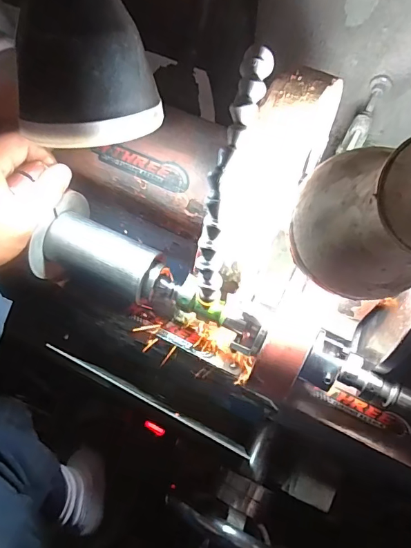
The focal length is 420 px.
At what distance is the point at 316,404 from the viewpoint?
35.3cm

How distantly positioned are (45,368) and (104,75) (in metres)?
0.69

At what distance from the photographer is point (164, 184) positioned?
0.36 meters

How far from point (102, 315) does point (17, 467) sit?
18.5 centimetres

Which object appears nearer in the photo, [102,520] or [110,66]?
[110,66]

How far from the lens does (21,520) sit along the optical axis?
37.7 cm

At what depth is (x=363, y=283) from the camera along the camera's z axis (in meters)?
0.20

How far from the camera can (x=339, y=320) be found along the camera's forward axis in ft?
1.37

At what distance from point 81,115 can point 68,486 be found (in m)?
0.58

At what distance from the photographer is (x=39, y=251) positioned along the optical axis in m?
0.35

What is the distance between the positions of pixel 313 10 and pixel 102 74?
0.35 m

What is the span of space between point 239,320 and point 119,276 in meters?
0.10

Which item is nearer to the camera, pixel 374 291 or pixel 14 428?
pixel 374 291

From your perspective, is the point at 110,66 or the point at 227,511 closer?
the point at 110,66

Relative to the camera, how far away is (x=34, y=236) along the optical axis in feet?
1.12

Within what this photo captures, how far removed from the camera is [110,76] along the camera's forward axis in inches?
8.61

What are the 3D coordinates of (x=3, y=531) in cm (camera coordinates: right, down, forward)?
(-17.4, 22.1, 35.5)

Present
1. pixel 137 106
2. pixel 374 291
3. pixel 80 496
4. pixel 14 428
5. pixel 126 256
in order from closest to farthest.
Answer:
pixel 374 291, pixel 137 106, pixel 126 256, pixel 14 428, pixel 80 496

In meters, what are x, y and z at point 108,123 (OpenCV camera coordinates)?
(-0.051, -0.079, 0.223)

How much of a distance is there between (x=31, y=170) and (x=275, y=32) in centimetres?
34.2

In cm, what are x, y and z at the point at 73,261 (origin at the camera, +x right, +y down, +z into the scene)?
(-11.1, -1.0, 35.4)

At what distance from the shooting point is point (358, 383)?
31.4cm

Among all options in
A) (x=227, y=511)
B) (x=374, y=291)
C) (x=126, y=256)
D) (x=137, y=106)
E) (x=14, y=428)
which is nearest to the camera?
(x=374, y=291)
